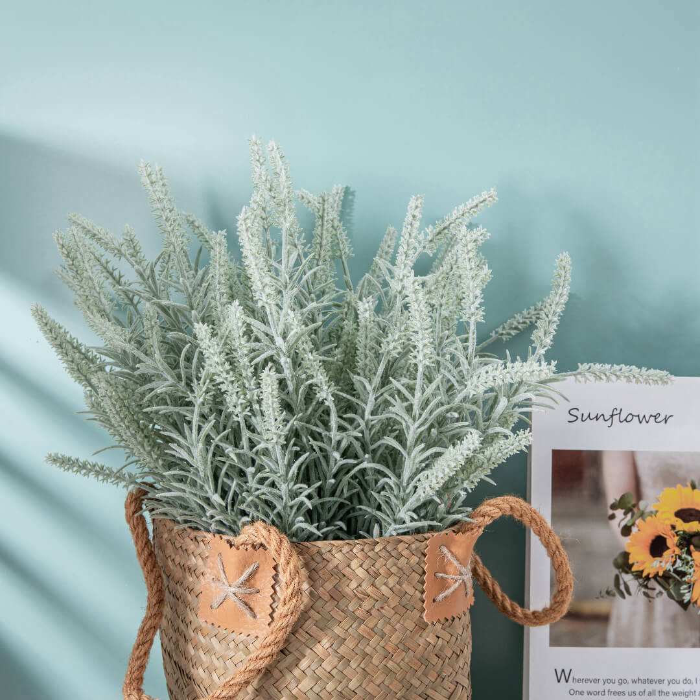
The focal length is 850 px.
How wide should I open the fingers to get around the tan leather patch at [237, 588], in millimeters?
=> 61 millimetres
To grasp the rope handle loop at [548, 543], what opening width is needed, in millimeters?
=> 71 millimetres
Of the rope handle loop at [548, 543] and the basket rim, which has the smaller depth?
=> the basket rim
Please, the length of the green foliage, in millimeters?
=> 435 millimetres
